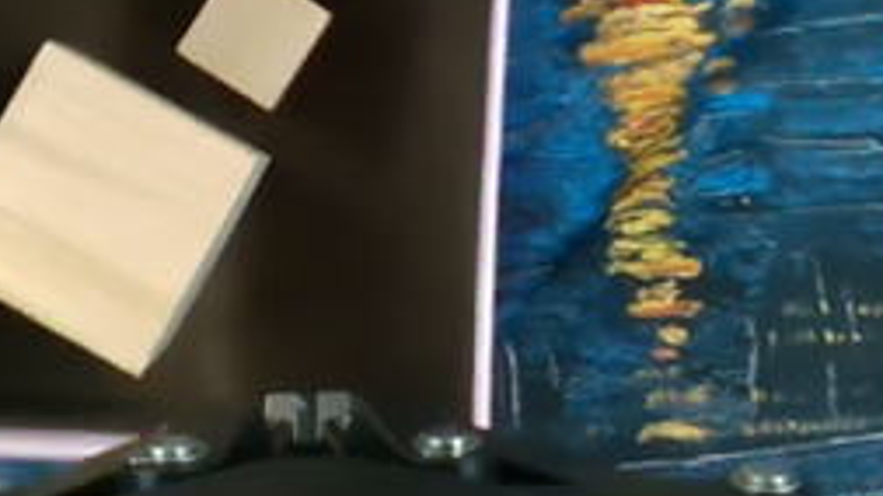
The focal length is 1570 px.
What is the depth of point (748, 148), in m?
0.44
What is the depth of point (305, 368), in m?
0.44
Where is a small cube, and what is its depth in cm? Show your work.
Location: (256, 29)
Endpoints: (206, 2), (302, 64)
Size in the image = √((302 - 206)² + (64 - 2)²) = 114 px
Physical size ≈ 3.1 cm
Depth = focal length · physical size / size in the image = 1570 · 3.1 / 114 = 42.7 cm
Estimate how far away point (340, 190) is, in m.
0.44
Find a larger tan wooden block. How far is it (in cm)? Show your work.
Location: (109, 183)
Endpoints: (36, 316), (157, 100)
Size in the image = √((157 - 36)² + (316 - 100)²) = 248 px
Physical size ≈ 6.1 cm
Depth = focal length · physical size / size in the image = 1570 · 6.1 / 248 = 38.6 cm
